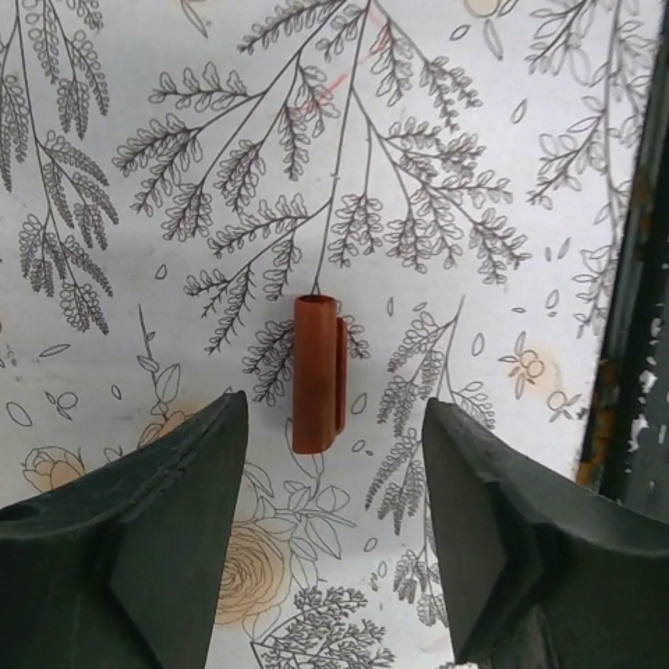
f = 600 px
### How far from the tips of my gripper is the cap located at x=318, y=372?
13 mm.

